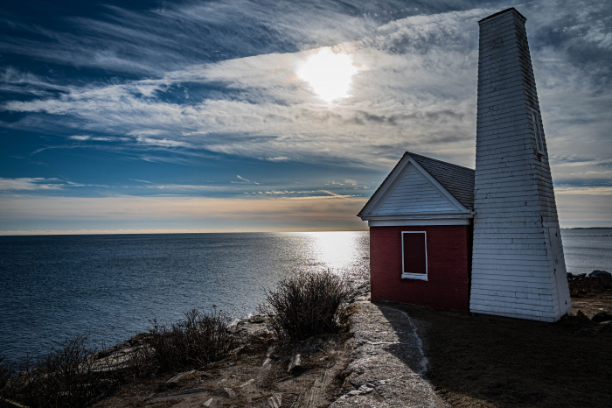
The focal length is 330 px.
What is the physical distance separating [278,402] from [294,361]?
188 centimetres

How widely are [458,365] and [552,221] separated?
23.2 ft

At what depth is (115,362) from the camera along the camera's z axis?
10.6 m

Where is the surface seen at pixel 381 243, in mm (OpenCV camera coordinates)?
(3264, 1717, 14305)

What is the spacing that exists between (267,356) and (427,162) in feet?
32.0

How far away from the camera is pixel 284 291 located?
1085cm

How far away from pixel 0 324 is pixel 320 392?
90.7ft

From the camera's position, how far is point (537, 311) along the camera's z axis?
10.3 metres

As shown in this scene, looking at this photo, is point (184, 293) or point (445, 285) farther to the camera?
point (184, 293)

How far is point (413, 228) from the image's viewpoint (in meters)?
13.4

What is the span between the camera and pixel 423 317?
11.2 metres

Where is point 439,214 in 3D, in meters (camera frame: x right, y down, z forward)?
(5.01, 0.41, 12.45)

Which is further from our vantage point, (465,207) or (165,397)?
(465,207)

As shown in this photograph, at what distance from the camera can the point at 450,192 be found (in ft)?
40.2

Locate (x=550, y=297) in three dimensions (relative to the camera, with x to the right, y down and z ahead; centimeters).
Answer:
(744, 283, 1009)

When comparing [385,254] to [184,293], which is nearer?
[385,254]

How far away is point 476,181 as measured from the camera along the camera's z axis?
11922mm

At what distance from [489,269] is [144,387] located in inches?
425

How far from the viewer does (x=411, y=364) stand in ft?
23.6

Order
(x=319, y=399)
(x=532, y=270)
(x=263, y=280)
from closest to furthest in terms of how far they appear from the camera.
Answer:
1. (x=319, y=399)
2. (x=532, y=270)
3. (x=263, y=280)

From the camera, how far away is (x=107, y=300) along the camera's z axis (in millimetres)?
29703

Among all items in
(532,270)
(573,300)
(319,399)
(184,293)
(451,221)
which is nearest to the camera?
(319,399)

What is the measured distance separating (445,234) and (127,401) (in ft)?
36.0
